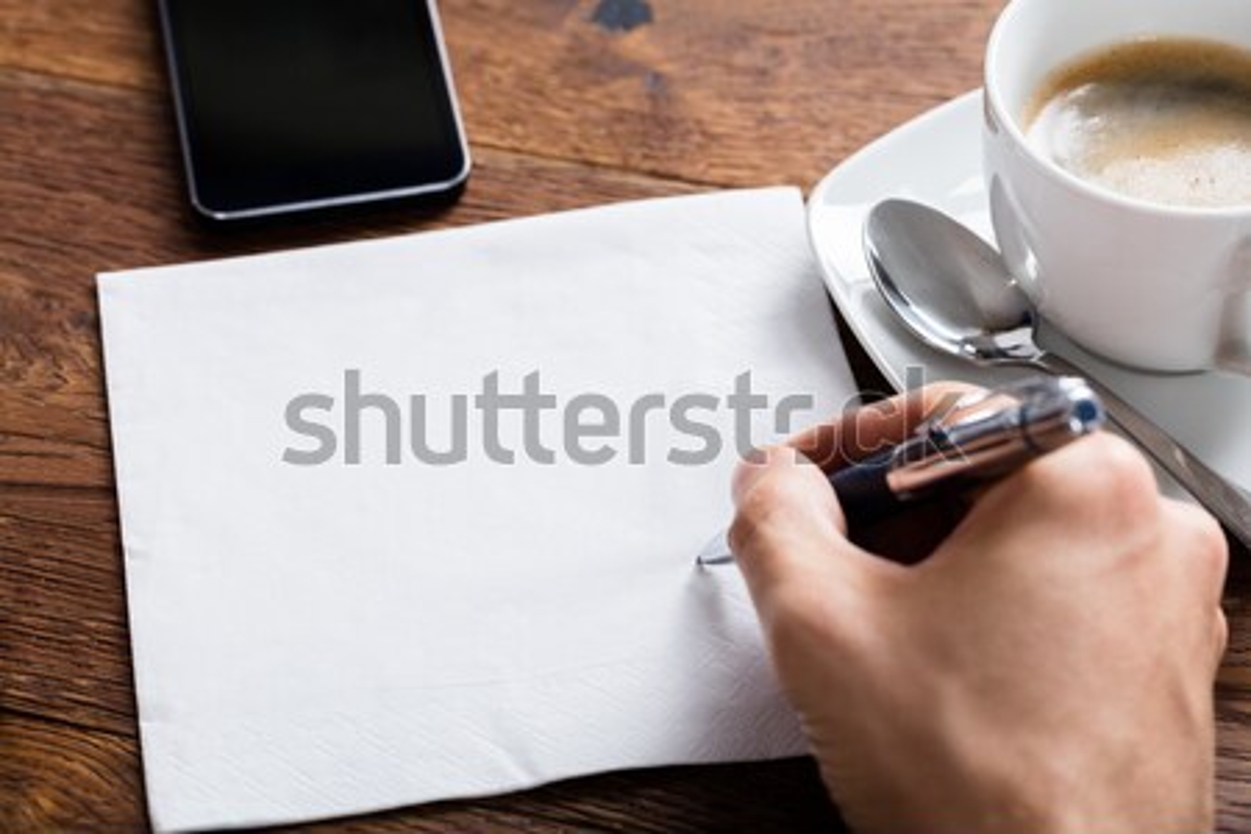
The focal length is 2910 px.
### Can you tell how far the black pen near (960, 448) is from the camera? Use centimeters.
The depth of the black pen near (960, 448) is 78.0 centimeters.

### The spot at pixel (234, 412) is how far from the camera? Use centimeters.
The distance from the camera to the spot at pixel (234, 412) is 90.6 centimeters.

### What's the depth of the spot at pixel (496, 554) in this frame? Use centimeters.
The spot at pixel (496, 554) appears at a camera distance of 87.5 centimeters.

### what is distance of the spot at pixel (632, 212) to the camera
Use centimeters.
The camera is separated from the spot at pixel (632, 212) by 96.0 centimeters.

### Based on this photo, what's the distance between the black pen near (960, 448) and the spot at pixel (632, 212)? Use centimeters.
The distance separating the black pen near (960, 448) and the spot at pixel (632, 212) is roughly 21.4 centimeters.

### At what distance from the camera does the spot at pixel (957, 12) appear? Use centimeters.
From where the picture was taken, the spot at pixel (957, 12) is about 103.2 centimeters away.

